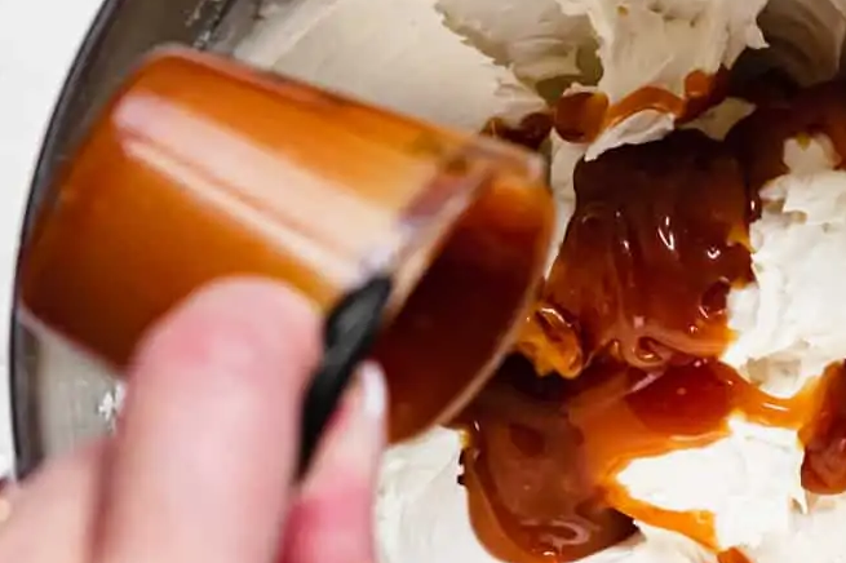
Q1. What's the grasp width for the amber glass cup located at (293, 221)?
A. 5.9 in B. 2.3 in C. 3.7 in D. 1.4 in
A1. B. 2.3 in

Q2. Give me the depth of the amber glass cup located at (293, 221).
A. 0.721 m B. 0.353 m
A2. B. 0.353 m

